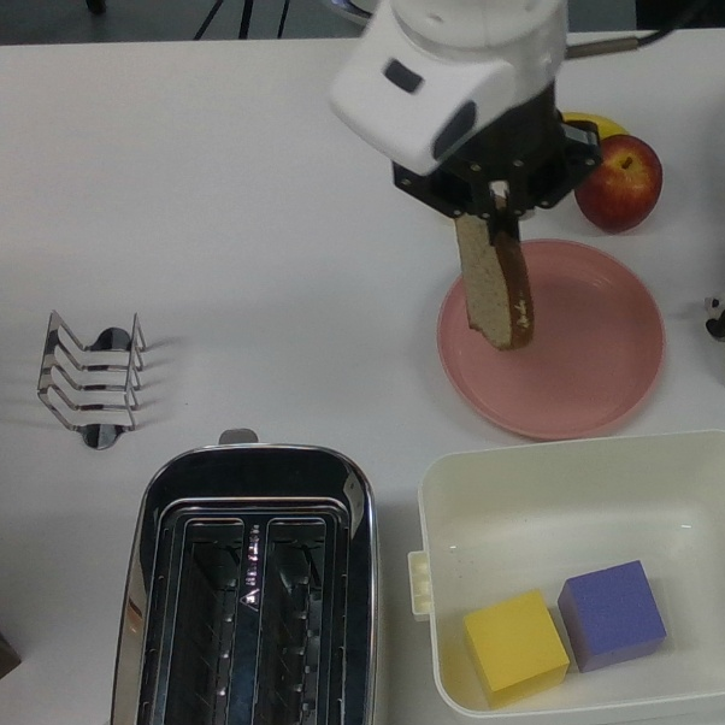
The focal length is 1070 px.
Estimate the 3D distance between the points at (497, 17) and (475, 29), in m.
0.01
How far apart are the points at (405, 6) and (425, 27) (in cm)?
1.4
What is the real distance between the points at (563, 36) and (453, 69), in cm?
6.7
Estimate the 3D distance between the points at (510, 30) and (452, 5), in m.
0.03
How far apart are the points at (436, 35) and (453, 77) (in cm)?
2.1
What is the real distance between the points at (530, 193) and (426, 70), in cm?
17.7
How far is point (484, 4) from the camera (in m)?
0.49
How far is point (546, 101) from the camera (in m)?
0.58
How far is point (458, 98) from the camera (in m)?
0.52
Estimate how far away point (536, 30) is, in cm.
51.5
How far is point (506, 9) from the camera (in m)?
0.50
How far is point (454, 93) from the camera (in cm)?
52.0
